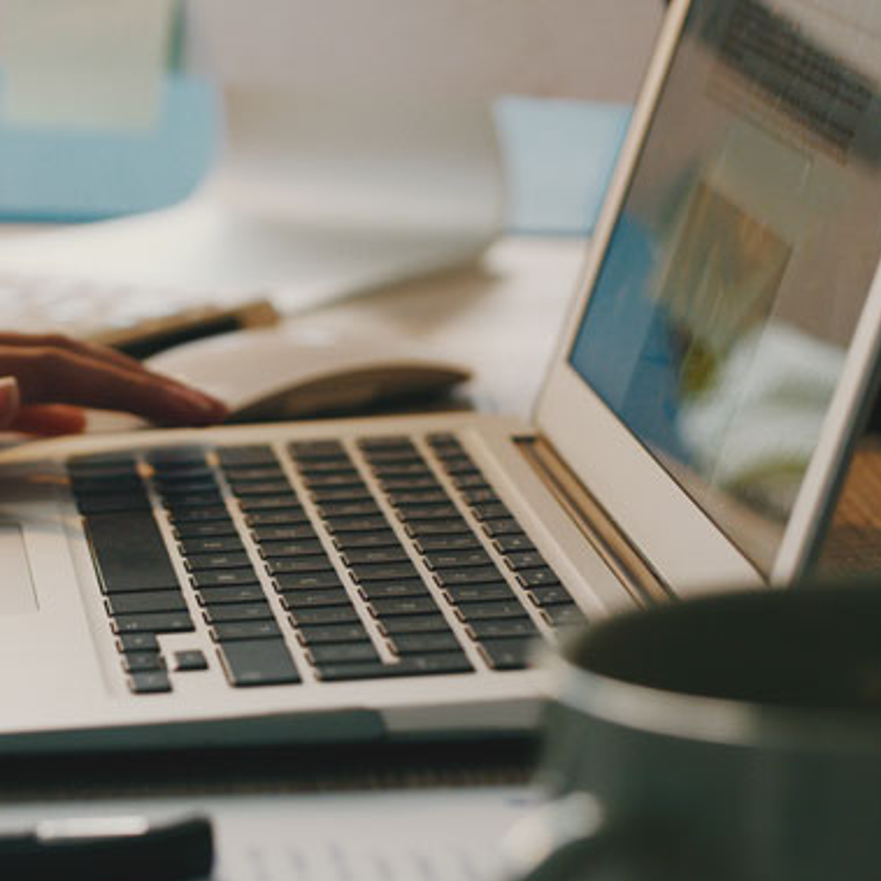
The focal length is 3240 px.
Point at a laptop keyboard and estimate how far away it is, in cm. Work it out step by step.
Position in the image: (314, 559)
Opposite edges: (91, 545), (566, 591)
Apparent size = sqrt((566 - 91)**2 + (591 - 545)**2) = 477 px
True size ~ 10.8 cm
Depth = focal length * true size / apparent size = 3240 * 10.8 / 477 = 73.4 cm
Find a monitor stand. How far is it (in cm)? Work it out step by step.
Position in the image: (310, 198)
Opposite edges: (26, 263), (500, 156)
Apparent size = sqrt((500 - 26)**2 + (263 - 156)**2) = 486 px
True size ~ 17.1 cm
Depth = focal length * true size / apparent size = 3240 * 17.1 / 486 = 114.0 cm
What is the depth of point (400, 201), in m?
1.139
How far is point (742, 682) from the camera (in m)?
0.536
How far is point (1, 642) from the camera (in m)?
0.689
